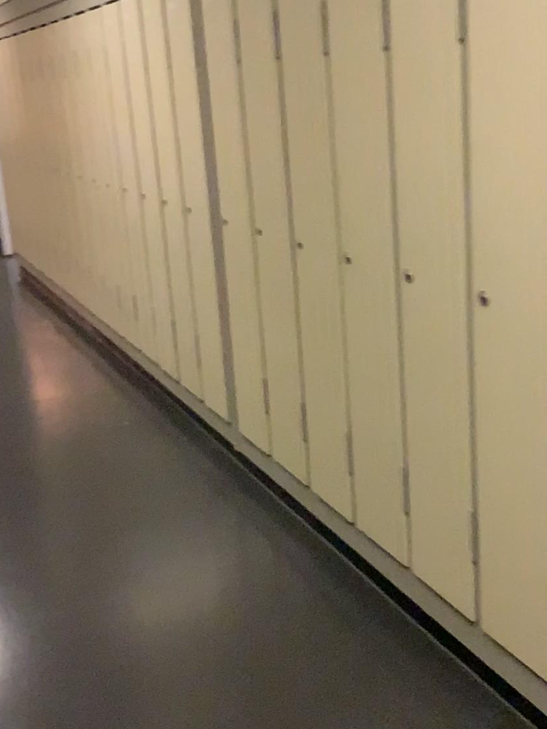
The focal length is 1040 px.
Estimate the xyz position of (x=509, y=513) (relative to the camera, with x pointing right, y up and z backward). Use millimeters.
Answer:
(496, -315, -2181)

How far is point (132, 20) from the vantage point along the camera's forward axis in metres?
4.31

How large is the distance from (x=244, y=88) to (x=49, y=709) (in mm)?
1846

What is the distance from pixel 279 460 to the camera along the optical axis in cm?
350

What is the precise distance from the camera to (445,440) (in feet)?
7.84

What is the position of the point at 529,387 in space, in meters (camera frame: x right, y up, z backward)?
(0.51, -0.04, -2.04)

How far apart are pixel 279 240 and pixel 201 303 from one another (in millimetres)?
865

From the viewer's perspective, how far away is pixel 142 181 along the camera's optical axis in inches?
172

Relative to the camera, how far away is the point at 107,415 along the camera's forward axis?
460 cm

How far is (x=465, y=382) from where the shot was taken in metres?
2.26

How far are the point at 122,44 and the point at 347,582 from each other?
260 centimetres

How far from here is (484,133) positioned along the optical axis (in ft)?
6.54

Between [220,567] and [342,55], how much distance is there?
1541 millimetres

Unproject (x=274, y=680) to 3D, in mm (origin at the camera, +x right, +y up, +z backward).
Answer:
(4, -764, -2552)

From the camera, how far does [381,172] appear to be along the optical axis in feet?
8.02

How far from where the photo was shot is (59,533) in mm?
3471
